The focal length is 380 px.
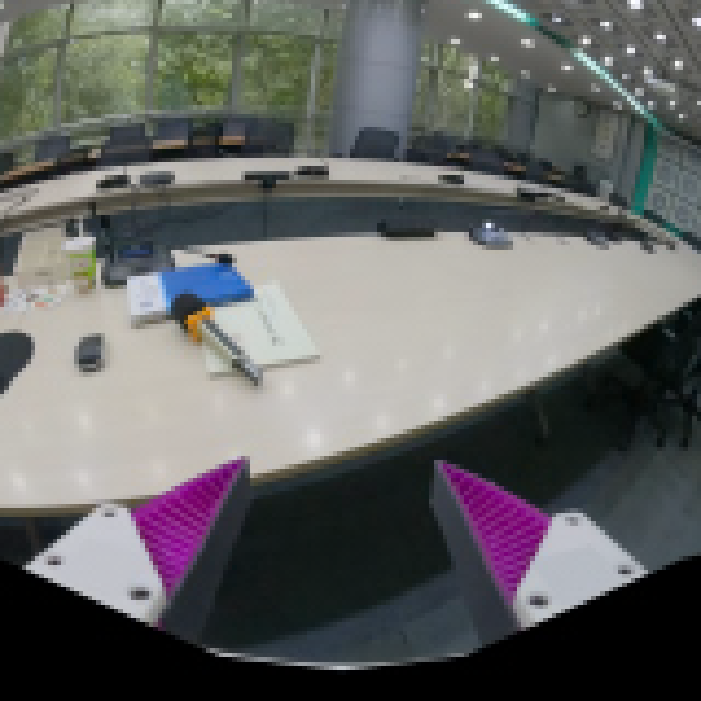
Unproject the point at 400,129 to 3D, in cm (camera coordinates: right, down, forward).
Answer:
(59.9, -254.2, 388.6)

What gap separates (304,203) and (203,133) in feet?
3.917

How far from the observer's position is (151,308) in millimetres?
746

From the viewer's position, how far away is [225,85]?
4.349 metres

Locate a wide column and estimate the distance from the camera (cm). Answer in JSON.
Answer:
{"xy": [383, 54], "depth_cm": 331.1}

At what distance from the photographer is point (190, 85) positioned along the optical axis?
160.84 inches

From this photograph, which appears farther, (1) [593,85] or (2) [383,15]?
(1) [593,85]

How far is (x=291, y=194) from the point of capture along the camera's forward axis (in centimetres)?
208.9

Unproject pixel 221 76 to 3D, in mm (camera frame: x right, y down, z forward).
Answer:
(-1857, -3902, 4234)

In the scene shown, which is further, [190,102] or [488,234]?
[190,102]

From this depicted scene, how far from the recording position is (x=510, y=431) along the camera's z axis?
168.7cm

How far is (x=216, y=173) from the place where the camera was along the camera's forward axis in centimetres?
200.1

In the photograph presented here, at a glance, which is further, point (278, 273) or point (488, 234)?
point (488, 234)

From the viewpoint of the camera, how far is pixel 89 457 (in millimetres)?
455

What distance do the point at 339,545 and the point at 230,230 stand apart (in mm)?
2488

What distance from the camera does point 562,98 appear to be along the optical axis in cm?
678.5

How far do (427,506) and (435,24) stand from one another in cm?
654.6

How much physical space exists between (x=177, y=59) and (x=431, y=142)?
12.268 ft
